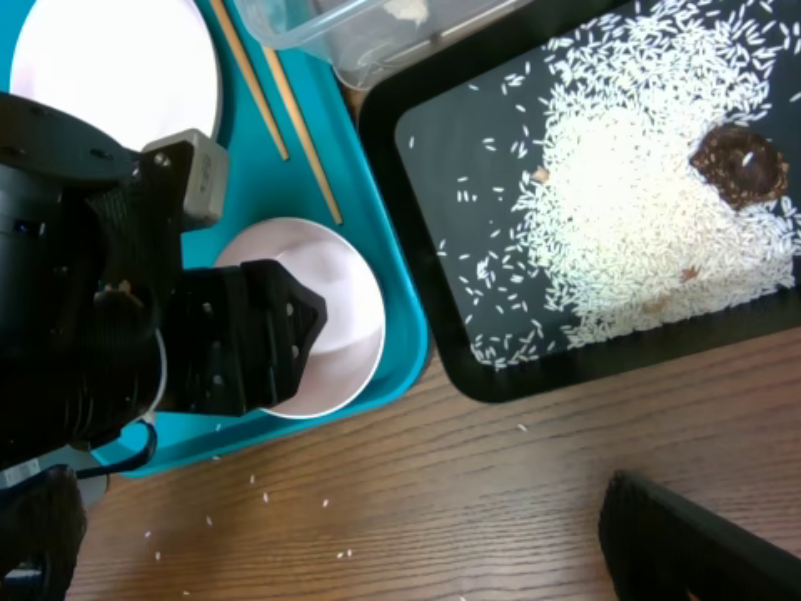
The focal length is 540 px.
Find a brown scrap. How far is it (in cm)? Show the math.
Location: (740, 159)
Edges: (708, 132), (775, 200)
Apparent size = √((775 - 708)² + (200 - 132)²) = 95 px
Actual size ≈ 4.6 cm
Distance from the camera = focal length · actual size / apparent size = 540 · 4.6 / 95 = 26.1 cm
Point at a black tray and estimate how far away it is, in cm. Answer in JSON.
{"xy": [431, 199], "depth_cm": 32.7}
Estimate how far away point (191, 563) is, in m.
0.438
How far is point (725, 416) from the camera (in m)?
0.286
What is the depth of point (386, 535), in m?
0.370
